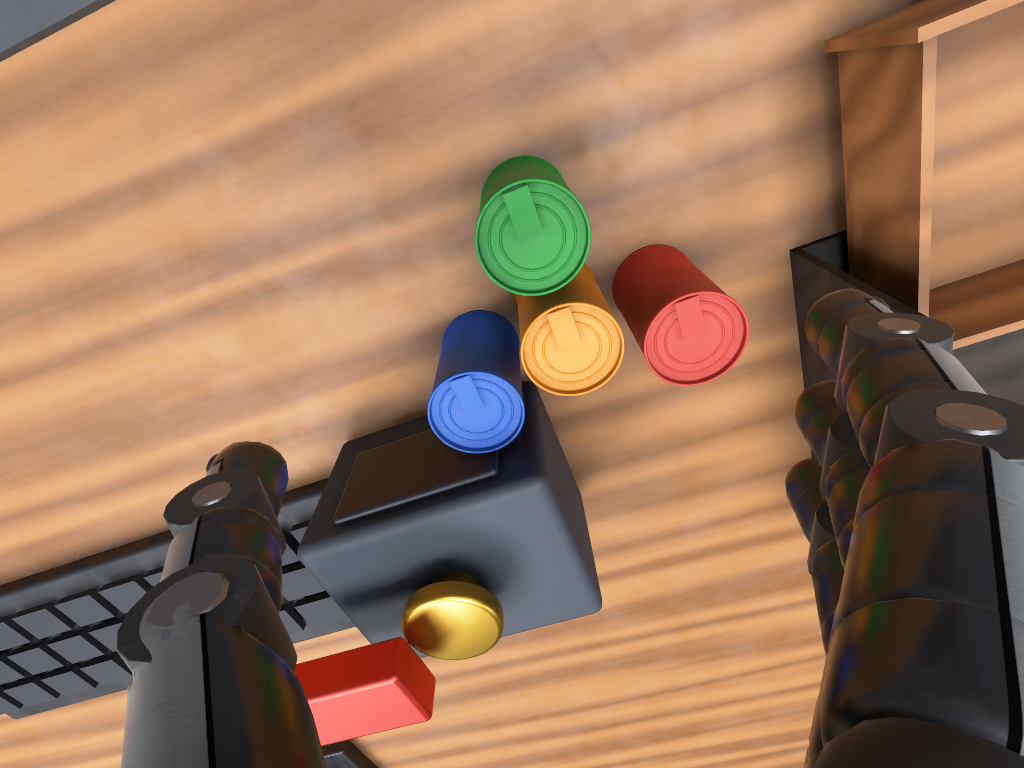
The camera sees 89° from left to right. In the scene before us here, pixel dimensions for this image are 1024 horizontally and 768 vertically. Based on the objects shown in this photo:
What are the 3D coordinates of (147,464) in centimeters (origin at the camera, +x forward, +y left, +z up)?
(46.4, 32.7, -7.2)

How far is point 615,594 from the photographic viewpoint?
56.6 cm

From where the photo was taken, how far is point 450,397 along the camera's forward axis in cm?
32.4

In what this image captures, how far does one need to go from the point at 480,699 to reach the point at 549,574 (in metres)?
0.414

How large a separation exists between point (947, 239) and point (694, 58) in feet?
0.698

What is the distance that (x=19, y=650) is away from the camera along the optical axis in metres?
0.543

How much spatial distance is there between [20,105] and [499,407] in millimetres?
354

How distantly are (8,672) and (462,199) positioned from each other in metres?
0.697

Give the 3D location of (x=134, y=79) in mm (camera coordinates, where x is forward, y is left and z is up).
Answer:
(318, 232, 187)

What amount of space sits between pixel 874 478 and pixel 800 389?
0.424m

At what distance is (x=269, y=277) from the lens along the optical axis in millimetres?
381

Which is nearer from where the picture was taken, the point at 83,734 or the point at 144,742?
the point at 144,742

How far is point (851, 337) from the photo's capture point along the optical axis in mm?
96

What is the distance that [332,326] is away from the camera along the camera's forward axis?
0.402 metres

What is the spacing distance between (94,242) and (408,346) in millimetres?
229

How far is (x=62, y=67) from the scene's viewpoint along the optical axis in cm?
31.4

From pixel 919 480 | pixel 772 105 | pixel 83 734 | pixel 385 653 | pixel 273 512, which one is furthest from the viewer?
pixel 83 734

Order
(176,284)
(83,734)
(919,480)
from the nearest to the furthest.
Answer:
(919,480) < (176,284) < (83,734)

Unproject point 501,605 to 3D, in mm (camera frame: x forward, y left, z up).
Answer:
(372, 8, -159)

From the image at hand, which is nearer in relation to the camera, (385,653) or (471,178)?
(385,653)

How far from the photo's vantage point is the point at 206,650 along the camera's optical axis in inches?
2.95

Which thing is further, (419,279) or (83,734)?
(83,734)

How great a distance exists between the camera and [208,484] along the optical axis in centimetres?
11.8
